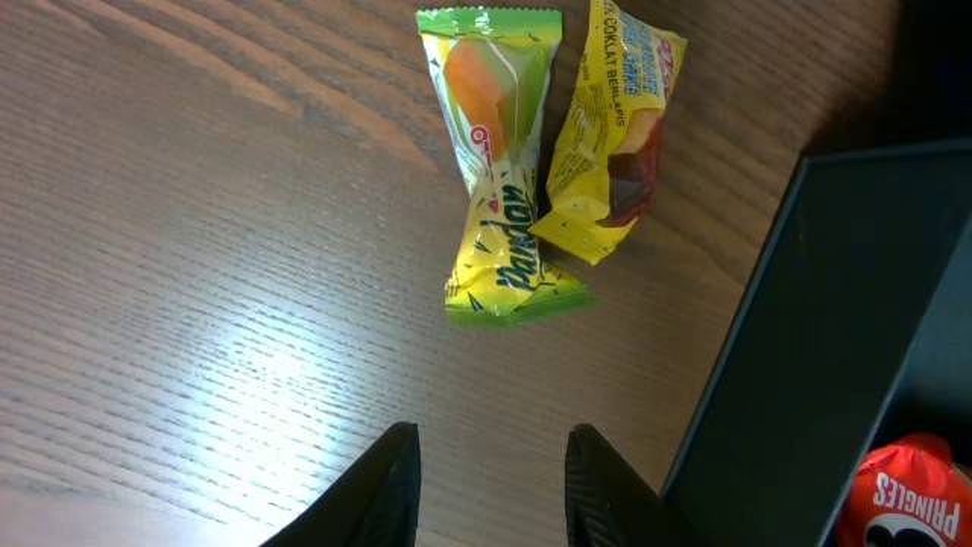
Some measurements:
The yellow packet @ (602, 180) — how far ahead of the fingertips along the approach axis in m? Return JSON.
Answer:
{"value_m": 0.109}
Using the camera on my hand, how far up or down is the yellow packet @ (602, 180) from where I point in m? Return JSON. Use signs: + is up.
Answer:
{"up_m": 0.023}
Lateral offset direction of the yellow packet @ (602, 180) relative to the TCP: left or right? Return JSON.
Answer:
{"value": "right"}
